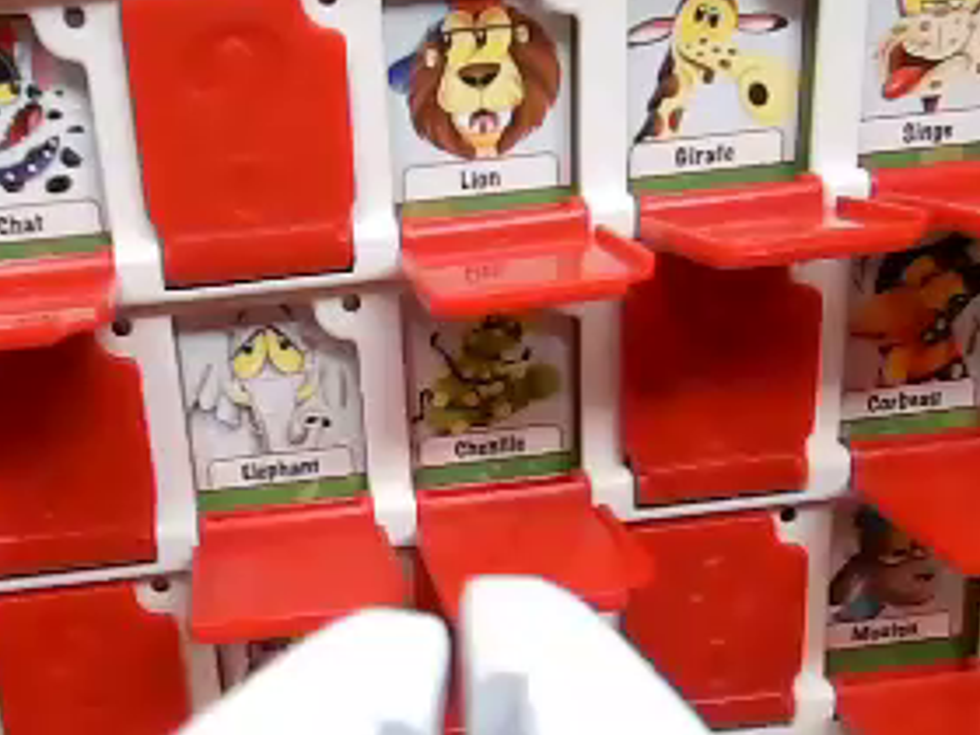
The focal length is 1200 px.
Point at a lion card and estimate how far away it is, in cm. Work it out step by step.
Position in the image: (484, 85)
Edge pixels: (390, 99), (572, 87)
Apparent size = √((572 − 390)² + (99 − 87)²) = 182 px
Physical size ≈ 2.5 cm
Distance from the camera = focal length × physical size ÷ apparent size = 1200 × 2.5 ÷ 182 = 16.5 cm
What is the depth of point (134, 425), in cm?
17.0
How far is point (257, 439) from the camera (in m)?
0.179
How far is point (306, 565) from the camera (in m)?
0.167
